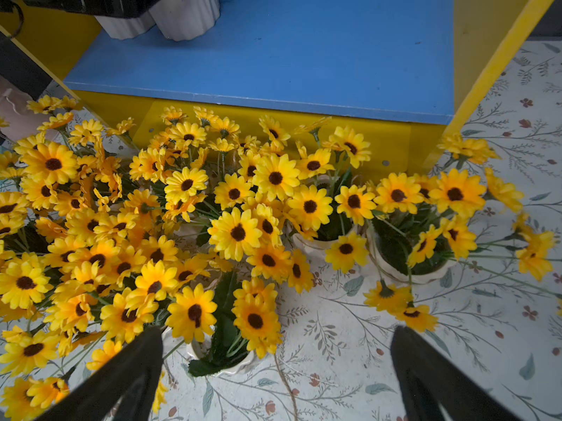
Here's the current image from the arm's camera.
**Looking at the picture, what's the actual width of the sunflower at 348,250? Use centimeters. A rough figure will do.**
Around 4 cm.

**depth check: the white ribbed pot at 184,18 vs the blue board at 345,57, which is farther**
The white ribbed pot.

